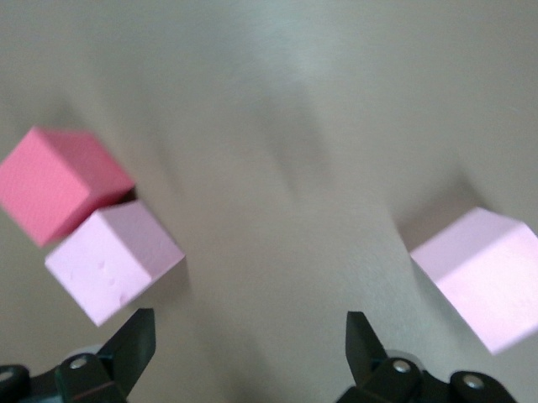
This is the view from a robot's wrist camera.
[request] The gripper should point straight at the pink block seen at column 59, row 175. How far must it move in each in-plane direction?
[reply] 13.7 cm to the left; 7.7 cm up
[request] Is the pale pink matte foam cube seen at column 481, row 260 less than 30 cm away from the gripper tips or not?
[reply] yep
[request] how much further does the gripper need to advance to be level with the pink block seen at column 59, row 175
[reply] 6.7 cm
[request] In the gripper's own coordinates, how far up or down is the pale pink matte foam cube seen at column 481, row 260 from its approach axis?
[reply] 2.5 cm up
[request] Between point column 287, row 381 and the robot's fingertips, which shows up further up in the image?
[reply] the robot's fingertips
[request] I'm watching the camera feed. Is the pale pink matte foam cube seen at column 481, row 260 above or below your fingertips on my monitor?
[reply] above
